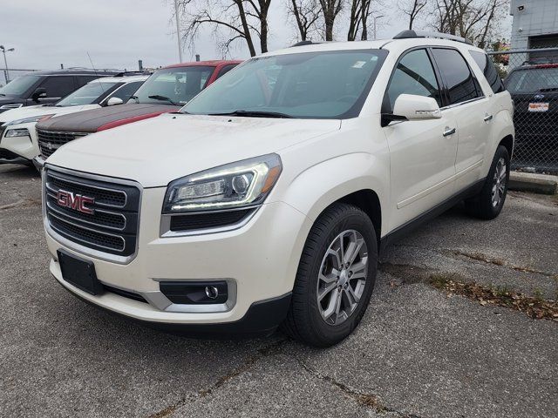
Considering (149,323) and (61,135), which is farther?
(61,135)

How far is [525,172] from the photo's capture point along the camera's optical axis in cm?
723

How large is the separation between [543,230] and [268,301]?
379cm

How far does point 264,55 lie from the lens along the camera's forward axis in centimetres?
418

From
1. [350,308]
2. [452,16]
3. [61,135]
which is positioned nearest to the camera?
[350,308]

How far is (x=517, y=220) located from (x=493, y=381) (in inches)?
128

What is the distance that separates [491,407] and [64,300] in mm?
2817

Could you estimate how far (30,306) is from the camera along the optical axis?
3338 mm

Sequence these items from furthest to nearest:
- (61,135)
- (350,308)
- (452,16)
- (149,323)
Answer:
(452,16), (61,135), (350,308), (149,323)

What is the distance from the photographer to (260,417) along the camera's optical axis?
7.25ft

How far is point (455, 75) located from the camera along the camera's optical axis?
420cm

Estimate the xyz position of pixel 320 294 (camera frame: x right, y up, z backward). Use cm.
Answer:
(22, -47, -257)

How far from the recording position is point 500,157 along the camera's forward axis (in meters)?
4.97

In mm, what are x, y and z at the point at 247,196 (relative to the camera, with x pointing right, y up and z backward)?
(-148, 59, -2211)

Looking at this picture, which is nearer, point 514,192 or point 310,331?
point 310,331

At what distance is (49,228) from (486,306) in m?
2.84

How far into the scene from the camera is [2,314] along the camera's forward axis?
3238 mm

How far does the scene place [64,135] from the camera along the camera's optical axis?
574 centimetres

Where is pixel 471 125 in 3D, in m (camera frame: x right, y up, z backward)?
(1.69, 0.73, -4.18)

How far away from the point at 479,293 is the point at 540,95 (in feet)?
15.0

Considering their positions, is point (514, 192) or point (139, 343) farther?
point (514, 192)

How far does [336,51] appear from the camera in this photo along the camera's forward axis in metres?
3.61

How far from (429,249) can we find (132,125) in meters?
2.76
